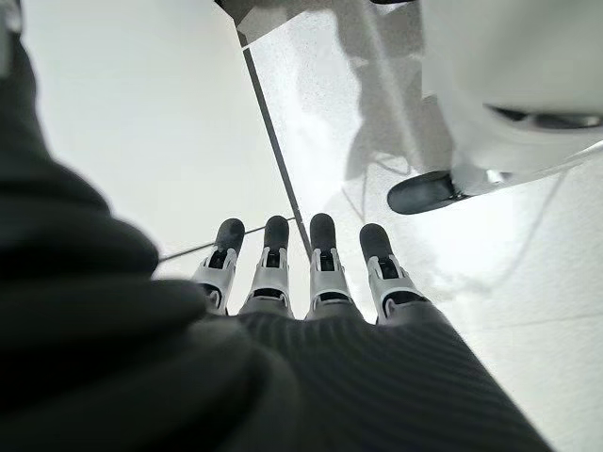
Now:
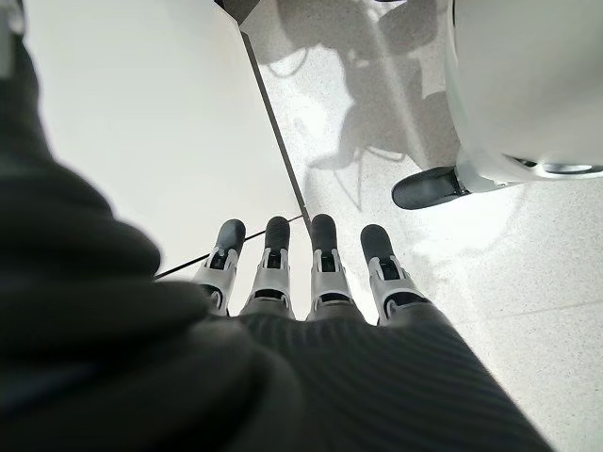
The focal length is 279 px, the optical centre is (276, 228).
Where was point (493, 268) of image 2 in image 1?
[490, 277]
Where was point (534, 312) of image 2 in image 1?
[532, 323]
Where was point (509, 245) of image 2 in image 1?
[506, 253]
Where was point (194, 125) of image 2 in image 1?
[180, 118]
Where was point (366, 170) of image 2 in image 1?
[361, 173]
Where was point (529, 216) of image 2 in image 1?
[527, 223]
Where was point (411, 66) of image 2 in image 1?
[408, 69]
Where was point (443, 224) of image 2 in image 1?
[439, 230]
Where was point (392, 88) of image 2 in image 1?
[388, 90]
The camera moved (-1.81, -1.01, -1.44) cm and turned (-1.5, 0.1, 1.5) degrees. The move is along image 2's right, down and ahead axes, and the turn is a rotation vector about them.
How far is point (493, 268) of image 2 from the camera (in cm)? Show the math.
In image 1: (490, 277)
Lens distortion: small
With the camera's turn undone = (490, 277) rotated by (1.5, -0.1, -1.5) degrees = (489, 264)
Shift in x = 489 - 493 = -4 px, too small to triangulate
Depth ≈ 51.2 cm
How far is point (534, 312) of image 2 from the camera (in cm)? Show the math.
In image 1: (532, 323)
Lens distortion: small
With the camera's turn undone = (532, 323) rotated by (1.5, -0.1, -1.5) degrees = (531, 308)
Shift in y = 308 - 312 = -4 px, too small to triangulate
Depth ≈ 49.7 cm
